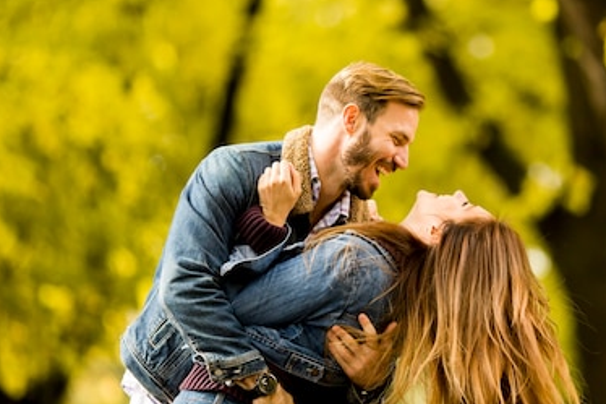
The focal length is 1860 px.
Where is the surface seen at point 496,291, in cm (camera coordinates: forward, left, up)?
(468, -49, -23)

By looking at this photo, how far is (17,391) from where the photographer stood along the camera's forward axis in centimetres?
1946

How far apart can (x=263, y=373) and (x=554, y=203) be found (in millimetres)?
15184

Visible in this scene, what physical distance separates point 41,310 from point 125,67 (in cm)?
230

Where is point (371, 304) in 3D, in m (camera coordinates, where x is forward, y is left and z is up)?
(4.78, -0.18, -0.26)

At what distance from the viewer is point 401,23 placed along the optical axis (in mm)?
20349

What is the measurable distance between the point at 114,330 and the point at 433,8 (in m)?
6.29

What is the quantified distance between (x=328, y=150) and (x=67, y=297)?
12.3m

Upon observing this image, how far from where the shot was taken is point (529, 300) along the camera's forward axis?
473 cm

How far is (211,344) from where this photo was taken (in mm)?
4634

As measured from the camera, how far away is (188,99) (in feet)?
63.1

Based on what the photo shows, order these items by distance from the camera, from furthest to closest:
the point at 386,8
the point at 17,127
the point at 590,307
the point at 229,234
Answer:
1. the point at 386,8
2. the point at 590,307
3. the point at 17,127
4. the point at 229,234

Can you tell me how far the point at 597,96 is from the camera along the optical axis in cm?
1487

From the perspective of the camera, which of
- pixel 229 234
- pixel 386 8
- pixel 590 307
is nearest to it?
pixel 229 234

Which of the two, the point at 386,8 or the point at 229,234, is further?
the point at 386,8

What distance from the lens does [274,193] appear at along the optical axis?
485 cm

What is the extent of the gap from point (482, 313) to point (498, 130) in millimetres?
15392

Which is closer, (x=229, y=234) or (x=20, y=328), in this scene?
(x=229, y=234)

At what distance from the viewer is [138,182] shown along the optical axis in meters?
17.0

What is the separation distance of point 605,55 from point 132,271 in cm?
546

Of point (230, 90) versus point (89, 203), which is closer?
point (89, 203)

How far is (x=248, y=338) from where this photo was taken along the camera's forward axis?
470cm

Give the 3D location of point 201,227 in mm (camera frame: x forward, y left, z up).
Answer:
(4721, 256, -66)
